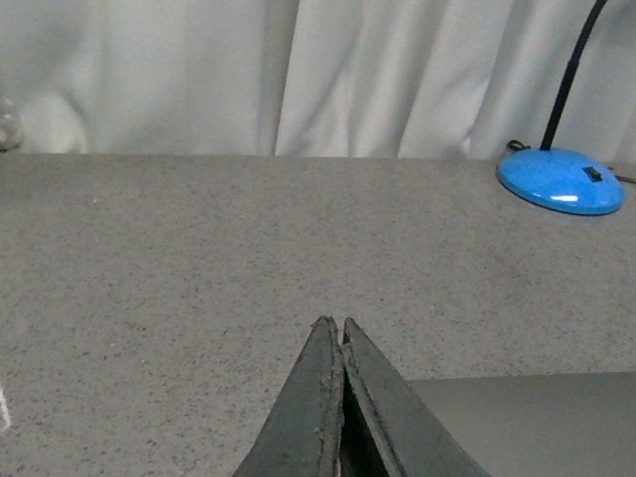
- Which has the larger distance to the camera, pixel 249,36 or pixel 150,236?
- pixel 249,36
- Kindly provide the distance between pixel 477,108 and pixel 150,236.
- 42.6 centimetres
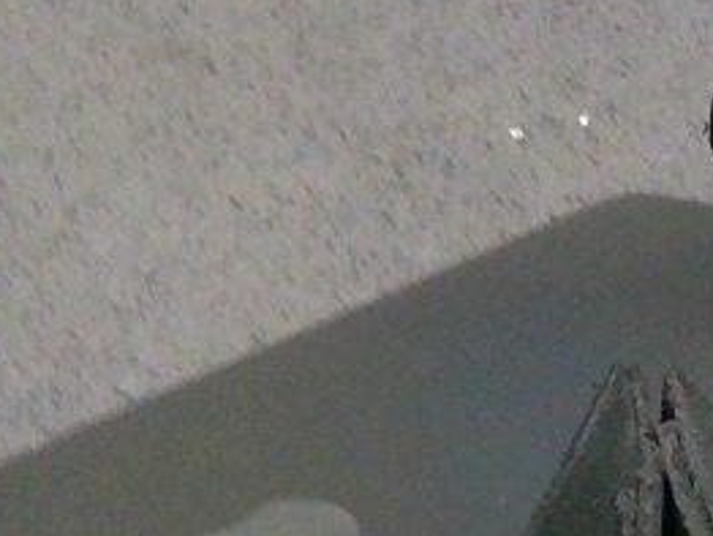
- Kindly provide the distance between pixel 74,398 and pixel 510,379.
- 11.5 centimetres
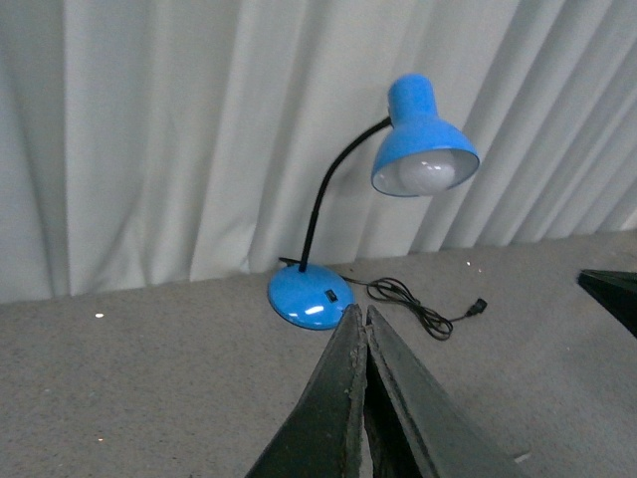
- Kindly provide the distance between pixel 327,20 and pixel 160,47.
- 20.0 centimetres
